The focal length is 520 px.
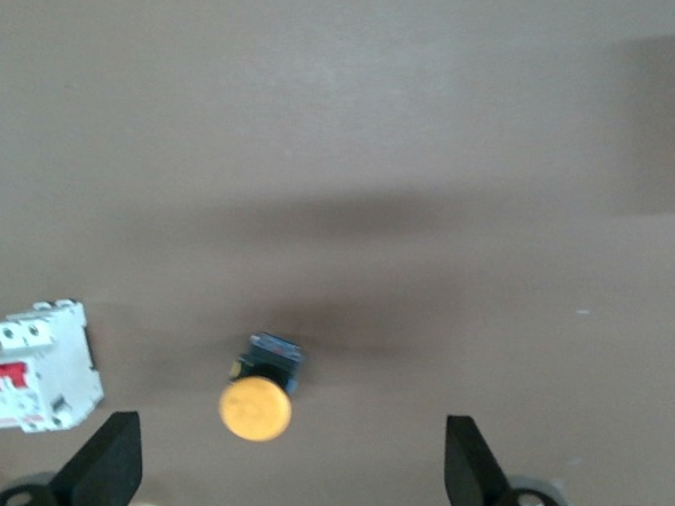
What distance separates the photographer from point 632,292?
1.164ft

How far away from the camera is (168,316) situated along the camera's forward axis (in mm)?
370

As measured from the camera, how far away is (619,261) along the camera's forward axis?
351 millimetres

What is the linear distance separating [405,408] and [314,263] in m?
0.126

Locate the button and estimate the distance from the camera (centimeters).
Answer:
(259, 402), 29.7 centimeters

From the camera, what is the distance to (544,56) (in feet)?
1.064

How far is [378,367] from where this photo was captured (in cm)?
37.2

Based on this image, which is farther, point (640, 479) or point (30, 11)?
point (640, 479)

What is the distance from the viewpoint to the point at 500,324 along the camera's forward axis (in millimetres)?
363

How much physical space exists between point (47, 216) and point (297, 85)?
0.645 ft

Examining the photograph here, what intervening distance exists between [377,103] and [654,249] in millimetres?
211

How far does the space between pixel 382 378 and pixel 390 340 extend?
0.029 meters

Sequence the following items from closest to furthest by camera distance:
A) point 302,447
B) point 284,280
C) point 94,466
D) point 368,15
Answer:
1. point 94,466
2. point 368,15
3. point 284,280
4. point 302,447

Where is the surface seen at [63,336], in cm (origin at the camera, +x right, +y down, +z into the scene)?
(-18.3, 5.6, 34.4)

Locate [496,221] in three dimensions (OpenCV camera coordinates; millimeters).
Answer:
(106, -21, 347)

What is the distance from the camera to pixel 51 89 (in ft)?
1.108

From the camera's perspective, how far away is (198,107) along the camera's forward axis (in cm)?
33.8

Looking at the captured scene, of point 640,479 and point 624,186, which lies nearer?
point 624,186
